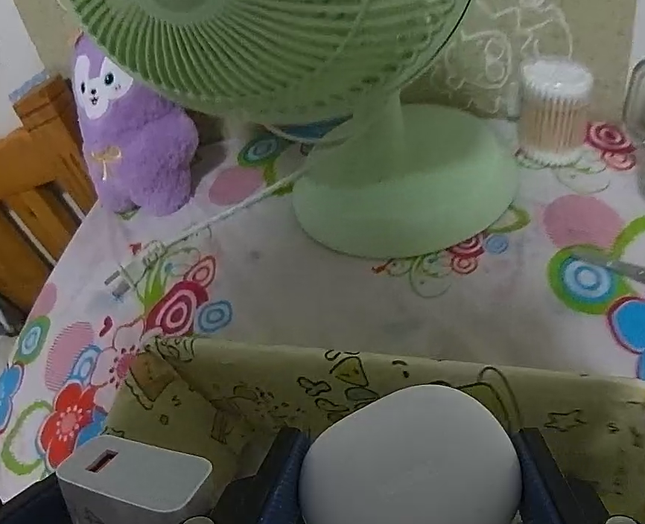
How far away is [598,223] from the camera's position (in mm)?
275

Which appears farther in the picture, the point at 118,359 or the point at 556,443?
the point at 118,359

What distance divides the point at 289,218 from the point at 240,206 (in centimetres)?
5.3

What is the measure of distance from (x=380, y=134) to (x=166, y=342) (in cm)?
20.8

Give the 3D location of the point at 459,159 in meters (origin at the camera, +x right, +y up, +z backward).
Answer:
(0.098, 0.077, -0.321)

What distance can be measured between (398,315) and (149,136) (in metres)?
0.267

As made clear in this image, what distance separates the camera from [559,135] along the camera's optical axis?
12.10 inches

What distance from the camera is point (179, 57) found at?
0.623 ft

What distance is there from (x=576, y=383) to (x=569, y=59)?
0.332 m

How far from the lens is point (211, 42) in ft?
0.573

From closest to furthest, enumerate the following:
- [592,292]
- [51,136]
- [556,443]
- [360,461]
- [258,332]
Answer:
[360,461]
[556,443]
[592,292]
[258,332]
[51,136]

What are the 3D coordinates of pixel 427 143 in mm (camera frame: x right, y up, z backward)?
(78, 92, -338)

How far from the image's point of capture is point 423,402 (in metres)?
0.105

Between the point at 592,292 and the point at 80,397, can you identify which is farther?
the point at 80,397

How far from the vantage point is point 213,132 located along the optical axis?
0.481 m

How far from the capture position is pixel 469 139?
33.4 centimetres

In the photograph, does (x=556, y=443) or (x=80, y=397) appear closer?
(x=556, y=443)

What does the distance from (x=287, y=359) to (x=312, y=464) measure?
54mm

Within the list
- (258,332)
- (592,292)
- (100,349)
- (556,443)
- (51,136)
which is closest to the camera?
(556,443)

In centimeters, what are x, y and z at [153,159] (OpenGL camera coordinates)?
(-15.1, 9.3, -38.2)

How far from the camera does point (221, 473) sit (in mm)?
205

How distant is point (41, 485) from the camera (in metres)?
0.109

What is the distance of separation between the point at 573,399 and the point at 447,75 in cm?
33.6
